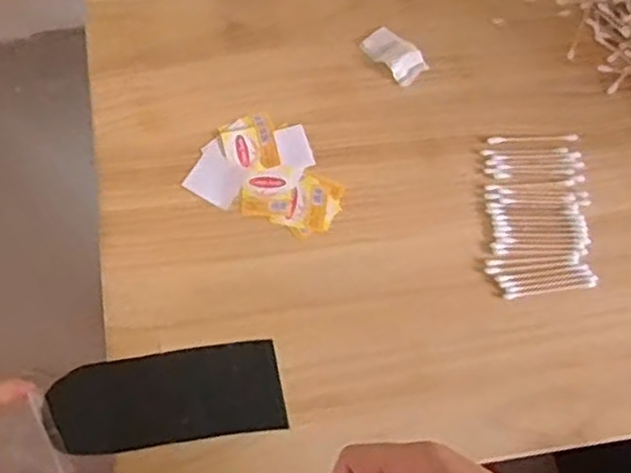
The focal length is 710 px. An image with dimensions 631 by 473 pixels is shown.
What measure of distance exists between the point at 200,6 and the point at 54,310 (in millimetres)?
522

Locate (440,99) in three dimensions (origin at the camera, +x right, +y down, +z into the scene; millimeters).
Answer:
(107, -120, 626)

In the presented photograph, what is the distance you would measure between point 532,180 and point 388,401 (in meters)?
0.213

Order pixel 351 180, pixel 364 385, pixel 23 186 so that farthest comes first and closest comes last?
1. pixel 23 186
2. pixel 351 180
3. pixel 364 385

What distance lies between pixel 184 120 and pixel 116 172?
2.87 inches

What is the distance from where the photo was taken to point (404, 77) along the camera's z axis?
615 millimetres

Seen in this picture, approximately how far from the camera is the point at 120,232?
0.546 metres

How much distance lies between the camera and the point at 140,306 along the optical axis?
529mm

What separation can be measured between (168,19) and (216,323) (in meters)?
0.276

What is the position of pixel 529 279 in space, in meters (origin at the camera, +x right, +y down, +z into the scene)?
(0.159, 0.031, 0.556)

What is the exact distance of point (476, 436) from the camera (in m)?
0.523

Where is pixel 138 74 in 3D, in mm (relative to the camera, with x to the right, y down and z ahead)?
(-153, -140, 597)

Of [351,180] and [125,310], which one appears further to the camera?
[351,180]

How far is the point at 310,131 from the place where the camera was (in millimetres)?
588

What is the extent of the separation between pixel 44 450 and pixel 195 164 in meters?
0.239

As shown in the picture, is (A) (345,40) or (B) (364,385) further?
(A) (345,40)

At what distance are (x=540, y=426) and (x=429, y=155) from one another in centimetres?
22.0

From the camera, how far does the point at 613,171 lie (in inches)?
23.67

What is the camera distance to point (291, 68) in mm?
609

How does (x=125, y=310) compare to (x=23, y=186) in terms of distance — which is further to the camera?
(x=23, y=186)

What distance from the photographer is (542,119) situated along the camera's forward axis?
0.623 meters

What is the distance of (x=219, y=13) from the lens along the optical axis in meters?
0.620

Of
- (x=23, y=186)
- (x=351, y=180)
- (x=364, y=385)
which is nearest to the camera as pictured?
(x=364, y=385)
